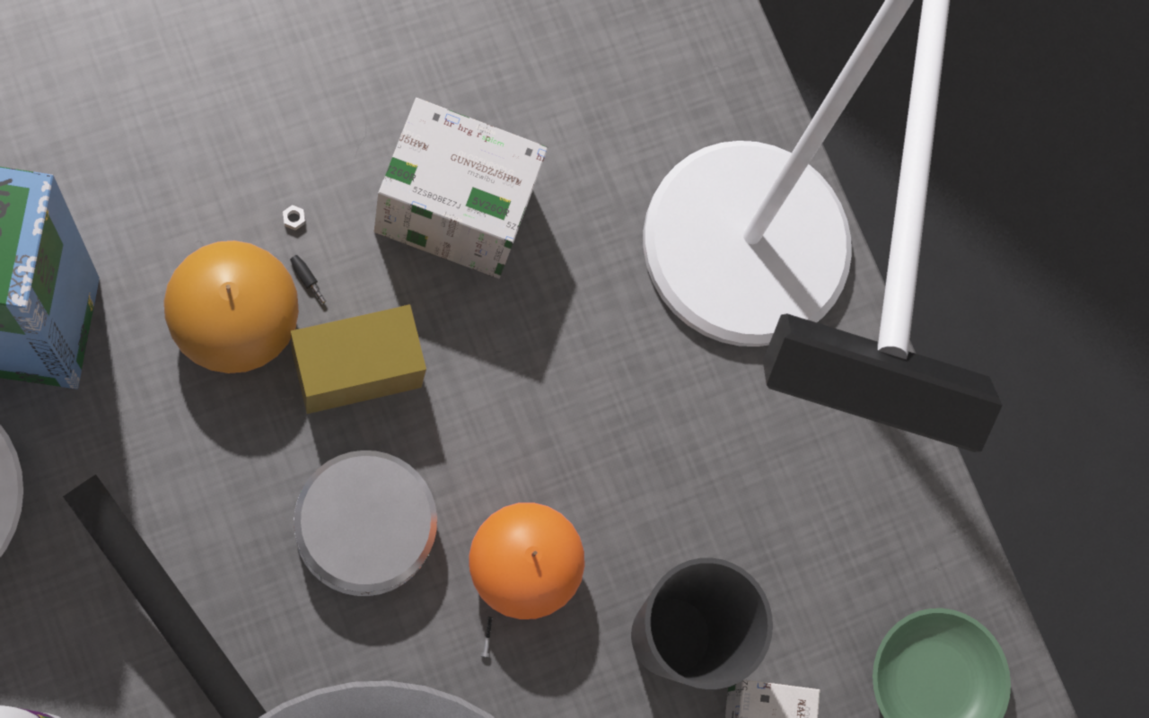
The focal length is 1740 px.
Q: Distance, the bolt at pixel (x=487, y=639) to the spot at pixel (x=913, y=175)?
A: around 45.5 centimetres
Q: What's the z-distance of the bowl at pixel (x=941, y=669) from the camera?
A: around 109.6 centimetres
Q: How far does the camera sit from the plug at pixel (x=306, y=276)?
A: around 108.9 centimetres
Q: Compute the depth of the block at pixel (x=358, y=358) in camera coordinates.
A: around 103.6 centimetres
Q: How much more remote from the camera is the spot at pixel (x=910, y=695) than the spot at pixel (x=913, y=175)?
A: around 35.8 centimetres
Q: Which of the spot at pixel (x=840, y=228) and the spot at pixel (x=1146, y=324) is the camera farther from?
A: the spot at pixel (x=1146, y=324)
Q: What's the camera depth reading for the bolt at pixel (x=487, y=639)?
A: around 105.9 centimetres
